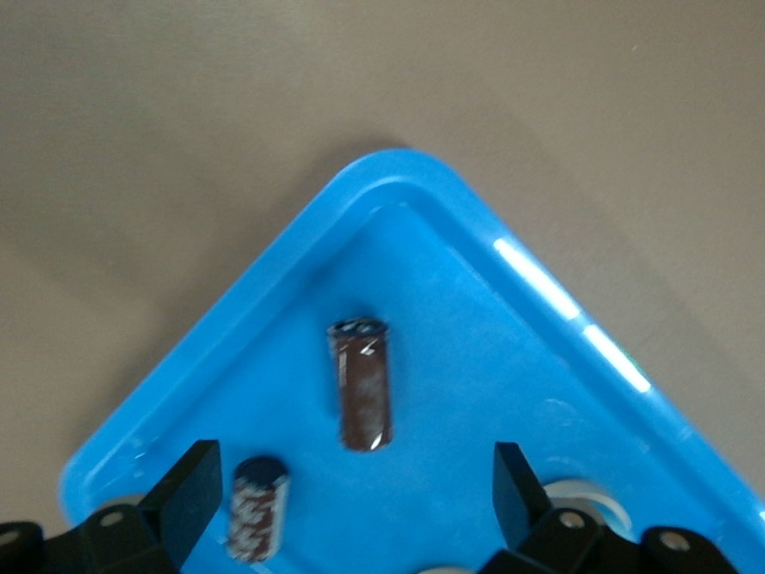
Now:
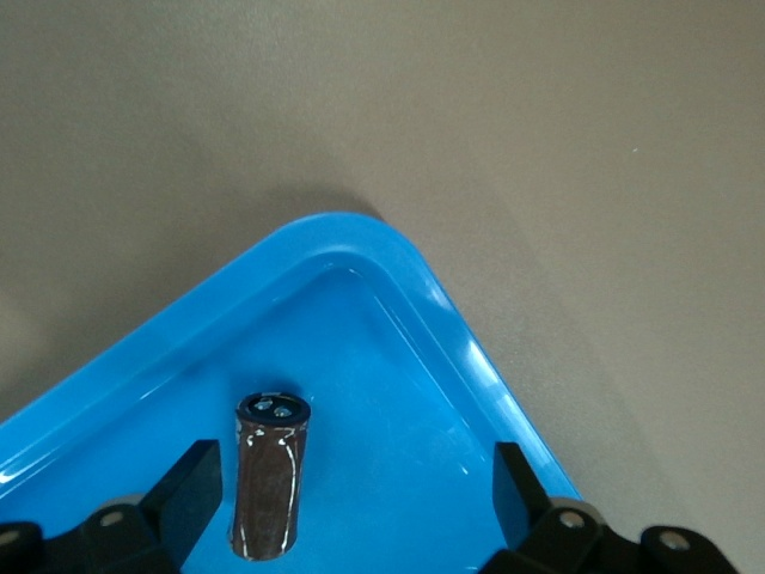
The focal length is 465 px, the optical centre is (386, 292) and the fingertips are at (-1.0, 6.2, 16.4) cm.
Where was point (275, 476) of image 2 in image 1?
[368, 379]
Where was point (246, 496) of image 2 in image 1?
[349, 398]
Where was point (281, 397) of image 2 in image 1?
[361, 320]
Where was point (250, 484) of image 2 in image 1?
[349, 388]
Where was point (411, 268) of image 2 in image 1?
[453, 187]
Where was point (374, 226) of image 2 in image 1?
[415, 156]
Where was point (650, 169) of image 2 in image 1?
[652, 61]
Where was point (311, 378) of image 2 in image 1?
[384, 299]
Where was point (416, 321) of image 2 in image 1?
[465, 233]
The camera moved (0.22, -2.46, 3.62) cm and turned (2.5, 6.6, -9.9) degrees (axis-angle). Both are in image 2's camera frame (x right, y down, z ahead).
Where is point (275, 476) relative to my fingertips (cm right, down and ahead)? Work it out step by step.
In image 1: (368, 379)
Lens distortion: small
Without the rotation = (368, 379) rotated by (-2.5, -6.6, 9.9) degrees = (297, 392)
Parallax in y = 392 - 476 = -84 px
Pixels from centre = 392 - 292 = 100 px
Depth = (focal length * move down - pixels from centre * move ahead) / parallax = (465 * (-2.46) - 100 * 3.62) / (-84) = (-1143.9 - 362) / (-84) = -1505.9 / (-84) = 17.9 cm
Right of the camera = (x - centre x) * depth / focal length = (275 - 386) * 17.9 / 465 = -4.3 cm
Down from the camera = (y - centre y) * depth / focal length = (476 - 292) * 17.9 / 465 = 7.1 cm
Offset = (right, down, depth) - fingertips = (-4.3, 7.1, 17.9) - (-1.0, 6.2, 16.4) = (-3.3, 0.9, 1.5) cm
Between the fingers? maybe
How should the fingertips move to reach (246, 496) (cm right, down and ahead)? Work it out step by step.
In image 1: (349, 398)
Lens distortion: small
Without the rotation = (349, 398) rotated by (-2.5, -6.6, 9.9) degrees = (274, 409)
Parallax in y = 409 - 496 = -87 px
Pixels from centre = 409 - 292 = 117 px
Depth = (focal length * move down - pixels from centre * move ahead) / parallax = (465 * (-2.46) - 117 * 3.62) / (-87) = (-1143.9 - 423.54) / (-87) = -1567.44 / (-87) = 18.0 cm
Right of the camera = (x - centre x) * depth / focal length = (246 - 386) * 18.0 / 465 = -5.4 cm
Down from the camera = (y - centre y) * depth / focal length = (496 - 292) * 18.0 / 465 = 7.9 cm
Offset = (right, down, depth) - fingertips = (-5.4, 7.9, 18.0) - (-1.0, 6.2, 16.4) = (-4.4, 1.7, 1.6) cm
Between the fingers? maybe
